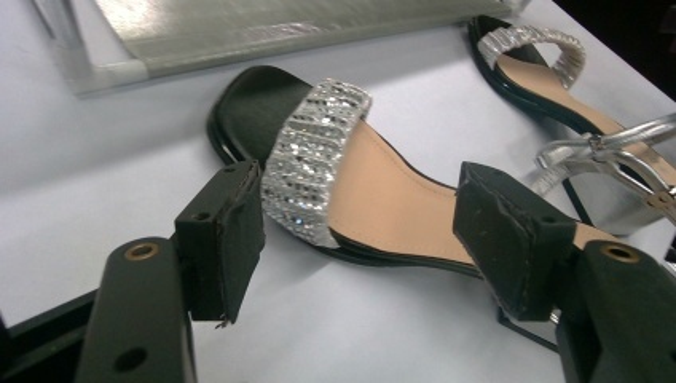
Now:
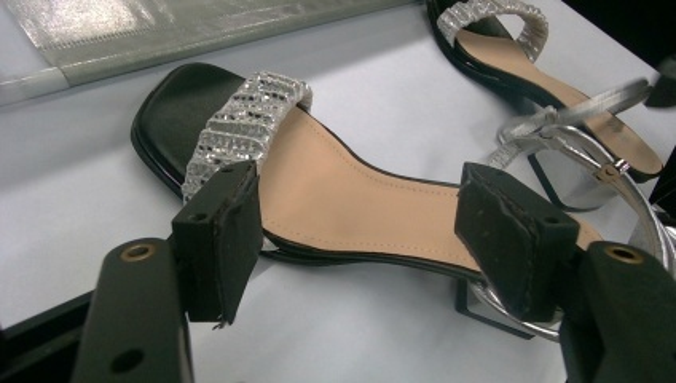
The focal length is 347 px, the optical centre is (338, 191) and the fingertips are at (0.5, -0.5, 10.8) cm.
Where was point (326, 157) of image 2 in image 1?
[382, 163]
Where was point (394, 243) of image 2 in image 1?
[439, 247]
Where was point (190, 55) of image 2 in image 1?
[256, 57]
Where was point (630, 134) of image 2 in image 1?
[667, 166]
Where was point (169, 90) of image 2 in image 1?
[242, 88]
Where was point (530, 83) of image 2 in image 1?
[568, 110]
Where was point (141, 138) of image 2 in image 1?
[216, 131]
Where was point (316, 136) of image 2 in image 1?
[372, 143]
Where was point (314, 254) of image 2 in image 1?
[373, 254]
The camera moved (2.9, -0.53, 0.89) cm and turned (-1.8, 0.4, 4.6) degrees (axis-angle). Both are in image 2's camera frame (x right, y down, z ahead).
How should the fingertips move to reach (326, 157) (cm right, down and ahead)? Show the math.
Match in image 1: (382, 163)
Lens distortion: small
With the camera's turn undone = (382, 163) rotated by (1.8, -0.4, -4.6) degrees = (377, 149)
Shift in x = 377 - 326 = 51 px
Pixels from centre = 377 - 338 = 39 px
Depth = (focal length * move right - pixels from centre * move ahead) / shift = (347 * 2.9 - 39 * 0.89) / 51 = (1006.3 - 34.71) / 51 = 971.59 / 51 = 19.1 cm
Right of the camera = (x - centre x) * depth / focal length = (326 - 338) * 19.1 / 347 = -0.7 cm
Down from the camera = (y - centre y) * depth / focal length = (157 - 191) * 19.1 / 347 = -1.9 cm
Offset = (right, down, depth) - fingertips = (-0.7, -1.9, 19.1) - (0.5, -0.5, 10.8) = (-1.2, -1.4, 8.3) cm
Between the fingers? no
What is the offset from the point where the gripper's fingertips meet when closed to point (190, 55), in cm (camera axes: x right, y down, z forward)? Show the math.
Match in image 1: (256, 57)
Lens distortion: small
With the camera's turn undone = (256, 57) rotated by (1.8, -0.4, -4.6) degrees = (241, 51)
Shift in x = 241 - 190 = 51 px
Pixels from centre = 241 - 338 = -97 px
Depth = (focal length * move right - pixels from centre * move ahead) / shift = (347 * 2.9 - (-97) * 0.89) / 51 = (1006.3 - (-86.33)) / 51 = 1092.63 / 51 = 21.4 cm
Right of the camera: about -9.2 cm
Down from the camera: about -8.5 cm
Offset = (right, down, depth) - fingertips = (-9.2, -8.5, 21.4) - (0.5, -0.5, 10.8) = (-9.7, -8.0, 10.6) cm
Between the fingers? no
